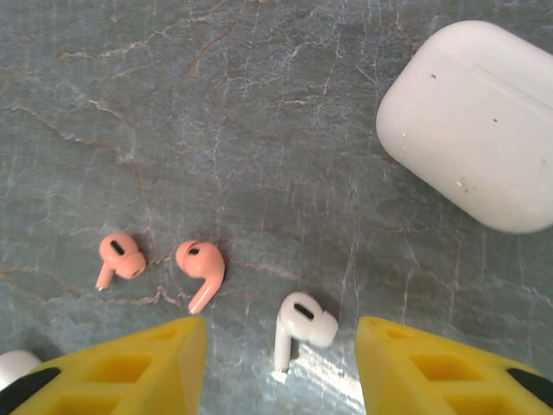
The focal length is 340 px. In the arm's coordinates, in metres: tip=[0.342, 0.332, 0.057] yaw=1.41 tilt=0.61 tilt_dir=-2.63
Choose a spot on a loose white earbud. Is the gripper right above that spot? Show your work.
Loose white earbud: at (302, 327)
Going straight down, the gripper lands at: (312, 304)
Gap right in the image: about -0.003 m
Gap up in the image: about -0.007 m
Image right, in the arm's axes = (cos(yaw), sin(yaw)) = (cos(1.41), sin(1.41)) = (0.160, 0.987)
Image up, in the arm's axes = (-sin(yaw), cos(yaw)) = (-0.987, 0.160)
Move = gap right * image right + gap up * image up = -0.003 * (0.160, 0.987) + (-0.007) * (-0.987, 0.160) = (0.006, -0.004) m
Goal = tip + move = (0.342, 0.332) + (0.006, -0.004) = (0.348, 0.328) m
Length of the move = sqrt(0.006^2 + (-0.004)^2) = 0.007 m
Lined up (within 0.02 m)? 0.007 < 0.02, so yes
